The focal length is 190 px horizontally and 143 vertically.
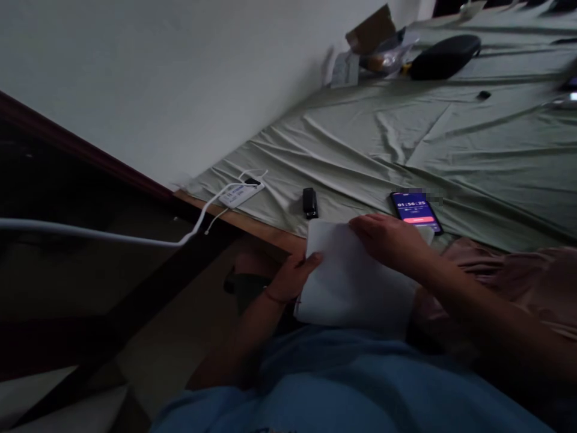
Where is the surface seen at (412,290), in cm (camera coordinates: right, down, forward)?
(21.7, 17.1, 30.6)

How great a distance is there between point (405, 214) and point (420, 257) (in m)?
0.26

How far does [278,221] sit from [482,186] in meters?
0.52

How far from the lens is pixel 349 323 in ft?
1.21

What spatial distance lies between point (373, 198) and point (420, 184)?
13.0 centimetres

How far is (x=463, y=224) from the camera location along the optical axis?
1.229 feet

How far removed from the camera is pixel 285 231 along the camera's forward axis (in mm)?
502

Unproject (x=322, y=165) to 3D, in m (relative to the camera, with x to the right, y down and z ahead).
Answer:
(0.114, -0.222, 0.624)

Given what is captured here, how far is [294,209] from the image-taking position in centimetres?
53.9

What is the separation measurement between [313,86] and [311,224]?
1.26 meters

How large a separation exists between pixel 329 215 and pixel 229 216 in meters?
0.32

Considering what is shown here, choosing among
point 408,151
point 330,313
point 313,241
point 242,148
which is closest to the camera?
point 313,241

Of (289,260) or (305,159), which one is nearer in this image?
(289,260)

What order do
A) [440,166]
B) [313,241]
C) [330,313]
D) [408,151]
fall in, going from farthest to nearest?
[408,151]
[440,166]
[330,313]
[313,241]

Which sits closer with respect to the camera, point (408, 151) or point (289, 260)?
point (289, 260)

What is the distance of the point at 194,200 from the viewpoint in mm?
718

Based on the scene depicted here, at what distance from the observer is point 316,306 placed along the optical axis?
1.221ft

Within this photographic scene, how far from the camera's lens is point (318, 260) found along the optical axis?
321 mm

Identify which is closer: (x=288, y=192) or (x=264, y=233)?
(x=264, y=233)

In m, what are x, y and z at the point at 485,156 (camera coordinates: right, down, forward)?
(0.546, -0.220, 0.470)

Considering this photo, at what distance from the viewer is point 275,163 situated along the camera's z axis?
702 mm

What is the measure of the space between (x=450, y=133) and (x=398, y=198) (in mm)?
379

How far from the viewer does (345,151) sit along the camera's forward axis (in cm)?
63.7
